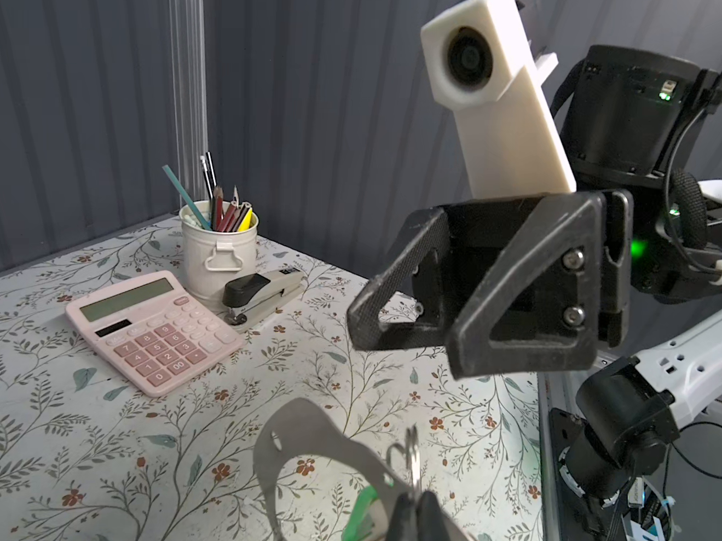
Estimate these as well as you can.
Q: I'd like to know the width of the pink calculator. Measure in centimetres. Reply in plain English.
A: Somewhere near 15.2 centimetres.
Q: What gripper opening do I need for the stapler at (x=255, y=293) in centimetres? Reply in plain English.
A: Best guess: 6.2 centimetres.
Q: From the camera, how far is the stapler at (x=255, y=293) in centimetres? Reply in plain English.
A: It's about 49.2 centimetres away.
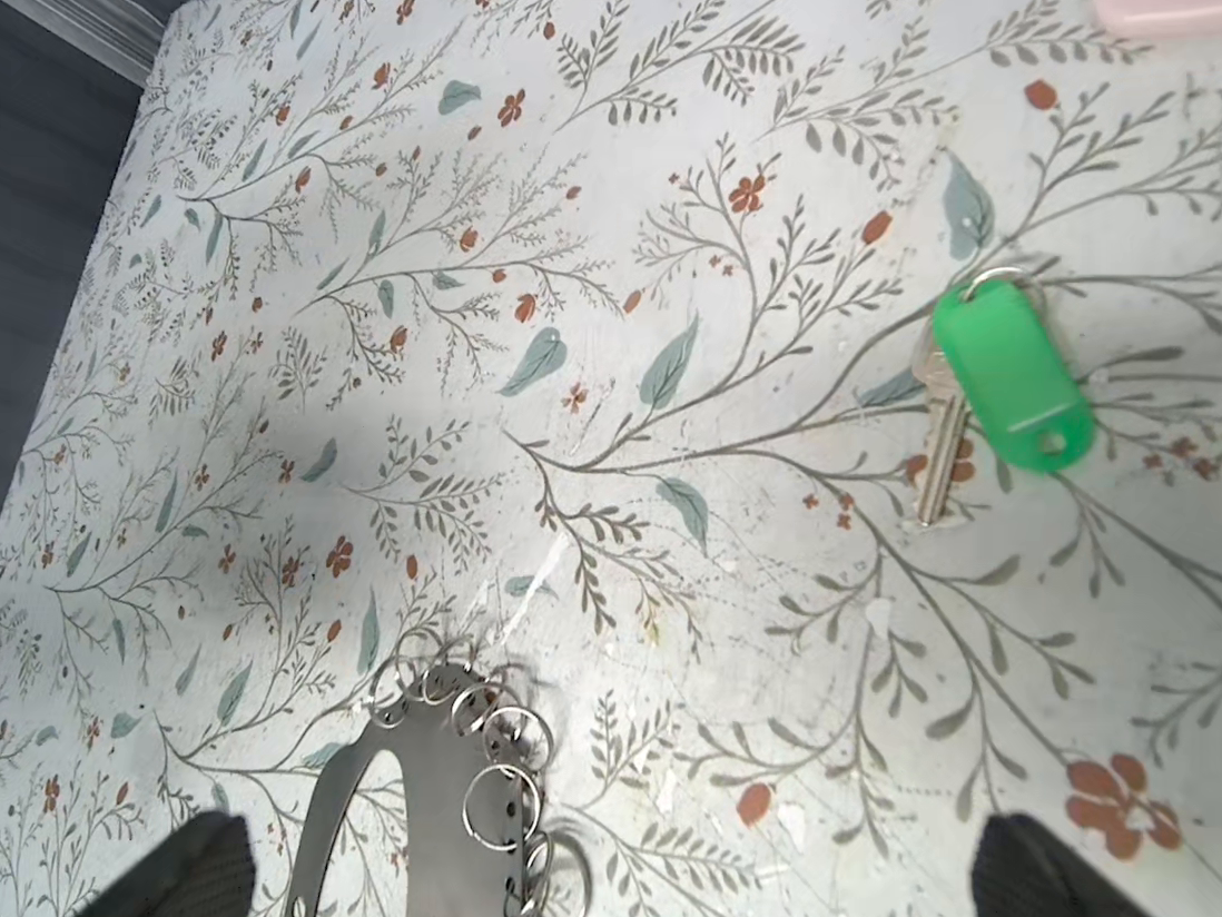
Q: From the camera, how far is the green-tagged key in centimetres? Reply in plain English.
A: It's about 17.2 centimetres away.
